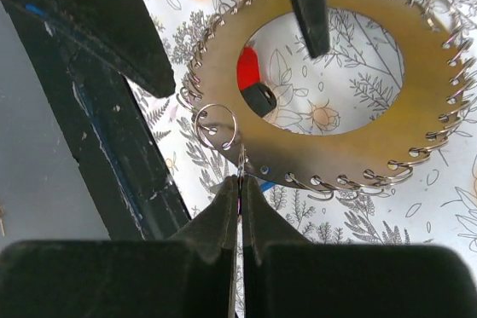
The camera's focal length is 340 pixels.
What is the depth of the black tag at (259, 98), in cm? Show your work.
Physical span ≈ 2.2 cm
Edges: (251, 85), (269, 112)
Span in the image = √((269 − 251)² + (112 − 85)²) = 32 px
Distance from the camera = focal length × physical span ÷ span in the image = 340 × 2.2 ÷ 32 = 23.4 cm
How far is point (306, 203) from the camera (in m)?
0.248
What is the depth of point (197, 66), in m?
0.187
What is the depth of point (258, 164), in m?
0.155
